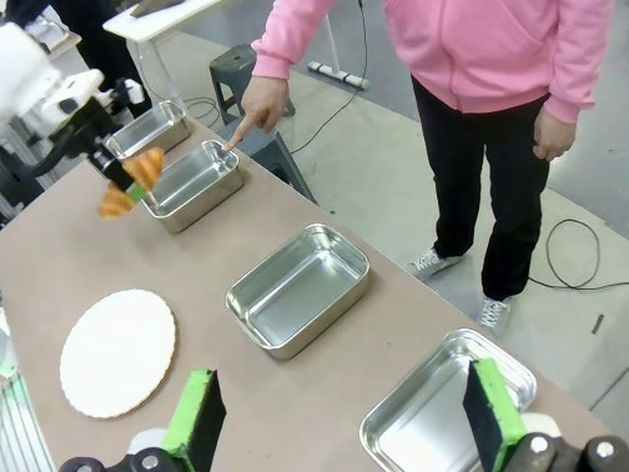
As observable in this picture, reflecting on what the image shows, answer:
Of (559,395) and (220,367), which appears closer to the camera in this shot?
(559,395)

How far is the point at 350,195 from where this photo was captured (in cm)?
203.7

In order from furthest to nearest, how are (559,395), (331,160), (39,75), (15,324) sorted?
1. (331,160)
2. (15,324)
3. (39,75)
4. (559,395)

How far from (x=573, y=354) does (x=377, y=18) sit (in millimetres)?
2702

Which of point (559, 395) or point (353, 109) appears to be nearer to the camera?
point (559, 395)

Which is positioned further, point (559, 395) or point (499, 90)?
point (499, 90)

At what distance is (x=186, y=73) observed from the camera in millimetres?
3214

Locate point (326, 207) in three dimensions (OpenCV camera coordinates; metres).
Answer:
(0.053, -0.126, 2.017)

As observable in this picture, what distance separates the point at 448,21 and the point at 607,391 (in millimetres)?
1223

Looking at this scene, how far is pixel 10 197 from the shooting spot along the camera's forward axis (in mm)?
2289

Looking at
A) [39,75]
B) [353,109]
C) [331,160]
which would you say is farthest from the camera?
[353,109]

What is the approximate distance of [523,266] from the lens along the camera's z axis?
130.2 cm

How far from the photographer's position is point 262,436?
529 mm

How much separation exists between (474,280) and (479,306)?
0.114 meters

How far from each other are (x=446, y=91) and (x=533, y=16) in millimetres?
273

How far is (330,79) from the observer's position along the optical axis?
105.82 inches

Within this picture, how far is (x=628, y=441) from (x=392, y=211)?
129.9 cm

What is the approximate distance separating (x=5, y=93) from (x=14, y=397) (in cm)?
69.7

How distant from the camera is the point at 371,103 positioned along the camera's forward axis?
2436mm

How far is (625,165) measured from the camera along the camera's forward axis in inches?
67.47

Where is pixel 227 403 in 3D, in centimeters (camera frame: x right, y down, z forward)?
(-11.7, 22.4, 56.9)

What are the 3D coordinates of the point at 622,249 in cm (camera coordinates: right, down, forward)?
(119.7, 4.2, 147.7)

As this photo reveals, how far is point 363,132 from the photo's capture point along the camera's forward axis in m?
2.288
